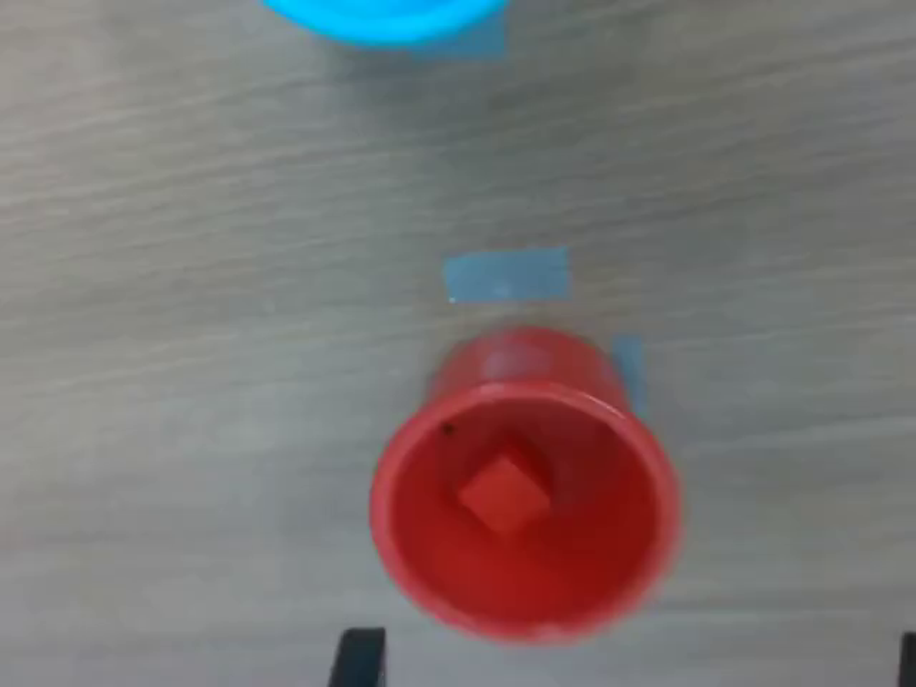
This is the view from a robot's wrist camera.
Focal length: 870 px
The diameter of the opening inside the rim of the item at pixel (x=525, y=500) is 8.7 cm.
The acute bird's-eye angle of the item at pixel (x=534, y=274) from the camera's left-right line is 4 degrees.
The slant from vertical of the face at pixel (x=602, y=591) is 8 degrees.
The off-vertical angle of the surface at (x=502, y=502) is 86 degrees.
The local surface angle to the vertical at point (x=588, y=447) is 80 degrees.
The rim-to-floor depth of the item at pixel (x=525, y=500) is 6.7 cm.
